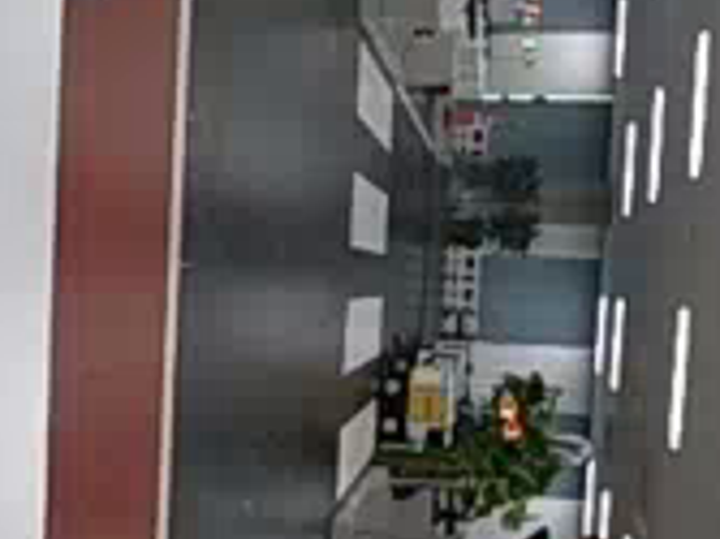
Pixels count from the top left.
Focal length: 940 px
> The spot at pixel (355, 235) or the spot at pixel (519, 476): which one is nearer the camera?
the spot at pixel (355, 235)
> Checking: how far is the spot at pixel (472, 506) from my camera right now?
about 9.58 m
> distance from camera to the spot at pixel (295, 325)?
about 5.26 m
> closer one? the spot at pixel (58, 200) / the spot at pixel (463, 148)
the spot at pixel (58, 200)
